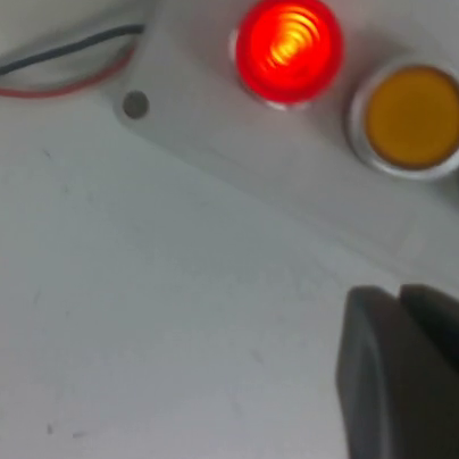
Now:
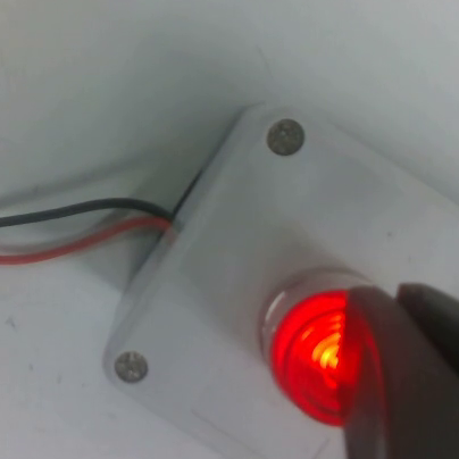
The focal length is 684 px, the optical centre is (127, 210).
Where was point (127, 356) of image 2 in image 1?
[131, 94]
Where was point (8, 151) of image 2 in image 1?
[34, 1]
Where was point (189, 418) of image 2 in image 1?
[182, 141]
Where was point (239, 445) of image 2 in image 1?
[223, 160]
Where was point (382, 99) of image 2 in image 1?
out of view
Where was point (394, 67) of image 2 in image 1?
out of view
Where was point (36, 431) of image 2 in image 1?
[72, 240]
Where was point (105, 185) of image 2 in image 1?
[115, 22]
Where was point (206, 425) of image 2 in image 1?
[196, 145]
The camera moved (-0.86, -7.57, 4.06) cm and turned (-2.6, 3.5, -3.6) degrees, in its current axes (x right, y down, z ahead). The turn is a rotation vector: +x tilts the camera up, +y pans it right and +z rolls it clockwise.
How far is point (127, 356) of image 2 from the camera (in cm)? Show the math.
Same point in image 1: (131, 94)
Lens distortion: small
Without the rotation = (131, 94) rotated by (2.6, -3.5, 3.6) degrees = (97, 61)
Disparity in y = 61 - 356 = -295 px
Pixels from centre = 61 - 210 = -149 px
Depth = (focal length * move down - pixels from centre * move ahead) / disparity = (684 * (-7.57) - (-149) * 4.06) / (-295) = (-5177.88 - (-604.94)) / (-295) = -4572.94 / (-295) = 15.5 cm
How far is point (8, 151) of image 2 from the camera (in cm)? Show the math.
Same point in image 1: (34, 1)
Lens distortion: small
Without the rotation = (34, 1) rotated by (2.6, -3.5, 3.6) degrees = (4, -43)
Disparity in y = -43 - 151 = -194 px
Pixels from centre = -43 - 210 = -253 px
Depth = (focal length * move down - pixels from centre * move ahead) / disparity = (684 * (-7.57) - (-253) * 4.06) / (-194) = (-5177.88 - (-1027.18)) / (-194) = -4150.7 / (-194) = 21.4 cm
